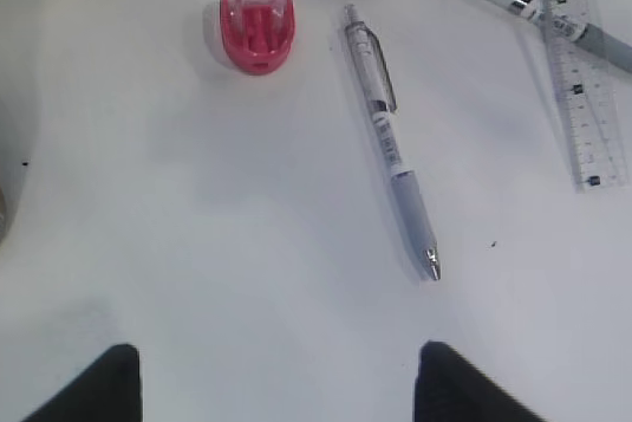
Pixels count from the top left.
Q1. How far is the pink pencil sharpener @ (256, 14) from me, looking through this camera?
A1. Around 289 millimeters

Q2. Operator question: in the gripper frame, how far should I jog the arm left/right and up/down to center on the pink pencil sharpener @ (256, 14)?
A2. 9 millimeters to the left; 69 millimeters up

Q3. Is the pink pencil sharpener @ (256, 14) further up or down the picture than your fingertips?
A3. Up

